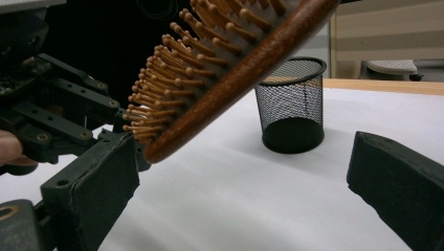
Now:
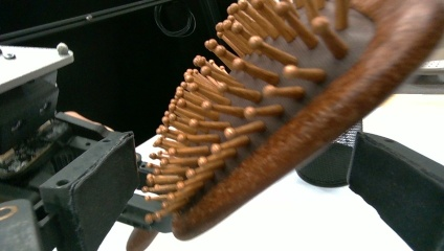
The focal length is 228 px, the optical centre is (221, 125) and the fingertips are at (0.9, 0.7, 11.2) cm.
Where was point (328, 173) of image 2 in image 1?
[290, 141]
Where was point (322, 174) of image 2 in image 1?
[284, 142]
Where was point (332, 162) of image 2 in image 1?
[295, 132]
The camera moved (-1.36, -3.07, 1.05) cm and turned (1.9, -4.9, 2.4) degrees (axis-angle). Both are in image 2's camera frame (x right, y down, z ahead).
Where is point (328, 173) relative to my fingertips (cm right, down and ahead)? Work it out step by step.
Same point in image 1: (290, 141)
Lens distortion: small
With the camera's turn undone = (290, 141) rotated by (-1.9, 4.9, -2.4) degrees = (313, 146)
Shift in y = 146 − 173 = -27 px
Pixels from centre = 146 − 125 = 21 px
Depth = (focal length × move down − pixels from centre × move ahead) ÷ shift = (228 × (-3.07) − 21 × 1.05) ÷ (-27) = (-699.96 − 22.05) ÷ (-27) = -722.01 ÷ (-27) = 26.7 cm
Right of the camera = (x − centre x) × depth ÷ focal length = (328 − 221) × 26.7 ÷ 228 = 12.5 cm
Down from the camera = (y − centre y) × depth ÷ focal length = (173 − 125) × 26.7 ÷ 228 = 5.6 cm
Offset = (right, down, depth) − fingertips = (12.5, 5.6, 26.7) − (0.9, 0.7, 11.2) = (11.6, 4.9, 15.5) cm
If I closed now, would that point be between the fingertips? no
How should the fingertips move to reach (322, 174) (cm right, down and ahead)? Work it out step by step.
Same point in image 1: (284, 142)
Lens distortion: small
With the camera's turn undone = (284, 142) rotated by (-1.9, 4.9, -2.4) degrees = (307, 147)
Shift in y = 147 − 174 = -27 px
Pixels from centre = 147 − 125 = 22 px
Depth = (focal length × move down − pixels from centre × move ahead) ÷ shift = (228 × (-3.07) − 22 × 1.05) ÷ (-27) = (-699.96 − 23.1) ÷ (-27) = -723.06 ÷ (-27) = 26.8 cm
Right of the camera = (x − centre x) × depth ÷ focal length = (322 − 221) × 26.8 ÷ 228 = 11.9 cm
Down from the camera = (y − centre y) × depth ÷ focal length = (174 − 125) × 26.8 ÷ 228 = 5.8 cm
Offset = (right, down, depth) − fingertips = (11.9, 5.8, 26.8) − (0.9, 0.7, 11.2) = (11.0, 5.1, 15.6) cm
If I closed now, would that point be between the fingertips? no
